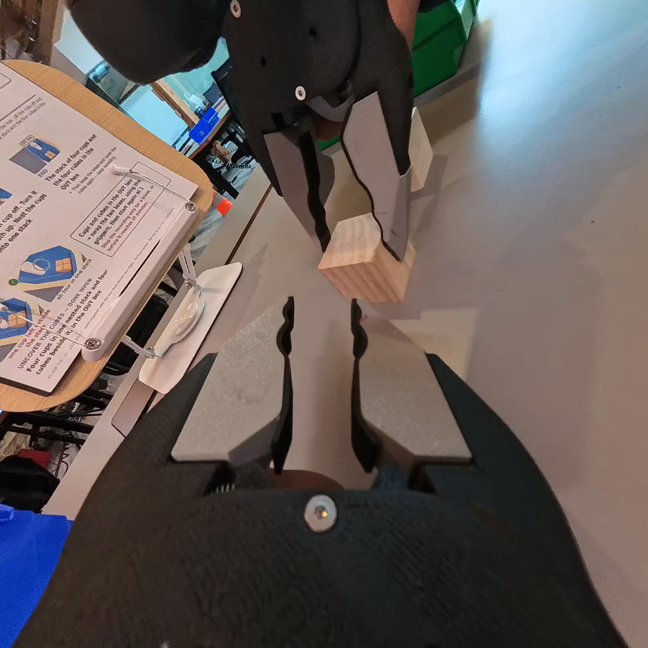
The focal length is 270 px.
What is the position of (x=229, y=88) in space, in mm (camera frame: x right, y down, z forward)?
(-827, -2067, 2384)

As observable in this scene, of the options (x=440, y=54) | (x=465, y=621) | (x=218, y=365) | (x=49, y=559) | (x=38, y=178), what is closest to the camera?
(x=465, y=621)

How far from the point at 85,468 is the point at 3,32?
24.154ft

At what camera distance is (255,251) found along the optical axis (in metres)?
0.440

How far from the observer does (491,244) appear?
0.191 m

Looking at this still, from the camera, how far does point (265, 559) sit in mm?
44

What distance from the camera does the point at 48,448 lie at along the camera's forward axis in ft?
9.926

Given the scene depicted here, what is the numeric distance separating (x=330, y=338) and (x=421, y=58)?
1.201 feet

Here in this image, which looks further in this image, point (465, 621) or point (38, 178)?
point (38, 178)

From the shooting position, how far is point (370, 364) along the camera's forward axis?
3.54 inches

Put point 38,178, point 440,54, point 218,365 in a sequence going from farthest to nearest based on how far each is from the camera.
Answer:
point 440,54
point 38,178
point 218,365

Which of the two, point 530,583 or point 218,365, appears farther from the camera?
point 218,365

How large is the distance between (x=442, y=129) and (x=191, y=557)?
1.268ft

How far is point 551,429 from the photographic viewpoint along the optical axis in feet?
0.410

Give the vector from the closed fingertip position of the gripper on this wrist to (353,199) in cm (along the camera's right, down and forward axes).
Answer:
(3.7, -14.0, 18.3)

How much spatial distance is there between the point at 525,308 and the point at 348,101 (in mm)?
152

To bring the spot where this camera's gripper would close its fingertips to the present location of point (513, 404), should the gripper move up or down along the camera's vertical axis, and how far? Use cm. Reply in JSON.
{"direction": "down", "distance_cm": 5.5}

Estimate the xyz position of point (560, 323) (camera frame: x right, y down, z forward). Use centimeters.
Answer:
(12.5, 0.0, 14.3)

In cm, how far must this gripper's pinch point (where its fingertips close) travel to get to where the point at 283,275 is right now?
20.7

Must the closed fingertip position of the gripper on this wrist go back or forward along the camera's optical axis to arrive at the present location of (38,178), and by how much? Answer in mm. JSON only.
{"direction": "forward", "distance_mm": 129}

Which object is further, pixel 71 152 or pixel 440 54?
pixel 440 54

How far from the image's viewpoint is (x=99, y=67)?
4641 mm

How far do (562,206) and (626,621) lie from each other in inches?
7.86

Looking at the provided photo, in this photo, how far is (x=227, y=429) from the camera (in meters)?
0.069

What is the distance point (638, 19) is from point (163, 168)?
0.470 meters

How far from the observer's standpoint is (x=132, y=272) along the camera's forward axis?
11.86 inches

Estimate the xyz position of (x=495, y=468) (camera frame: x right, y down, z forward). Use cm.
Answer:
(3.8, 3.2, 6.1)
